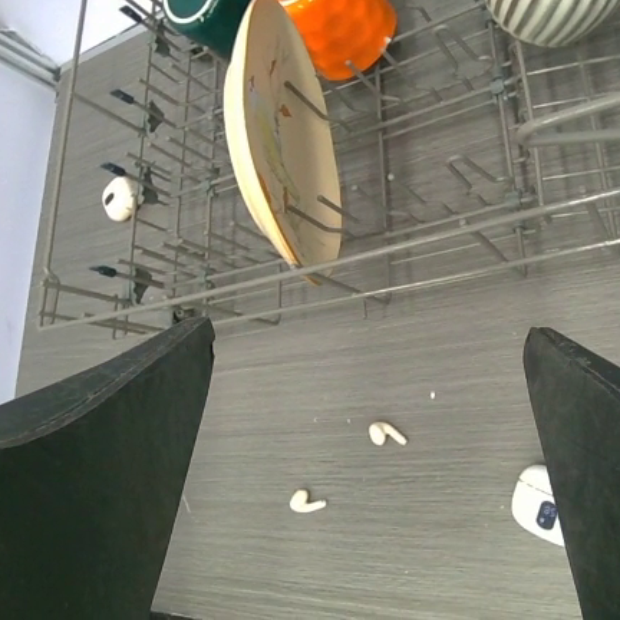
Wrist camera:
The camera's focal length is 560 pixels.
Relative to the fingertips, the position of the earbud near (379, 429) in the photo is lower.
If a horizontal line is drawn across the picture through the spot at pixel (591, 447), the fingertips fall above it.
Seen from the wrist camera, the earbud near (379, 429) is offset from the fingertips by 0.5 centimetres right.
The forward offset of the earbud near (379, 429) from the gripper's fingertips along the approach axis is 11.3 centimetres.
